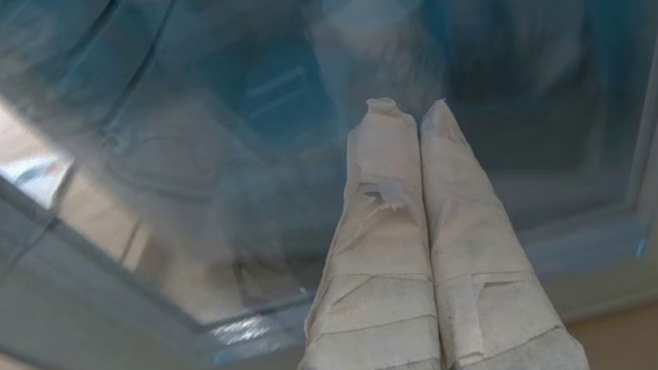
Question: Tell me the distance between the spot at pixel column 651, row 322 and the spot at pixel column 645, row 289. Answer in centimeters.
Answer: about 2.6 cm

Question: The spot at pixel column 626, row 369 — depth, in centimeters?
Answer: about 30.9 cm

Question: Estimate how far from the lens the spot at pixel column 651, row 322 is. Answer in centimeters.
Answer: about 31.8 cm

Question: Compute the norm of the vector from the spot at pixel column 626, row 369 to the spot at pixel column 631, row 356. Answer in centimeters.
Answer: about 0.9 cm

Question: Work out how far the spot at pixel column 645, row 289 is from the camera's viewpoint. Answer in centimeters.
Answer: about 31.0 cm

Question: Compute the depth of the spot at pixel column 631, row 356 in camera coordinates. Answer in centimeters.
Answer: about 31.2 cm

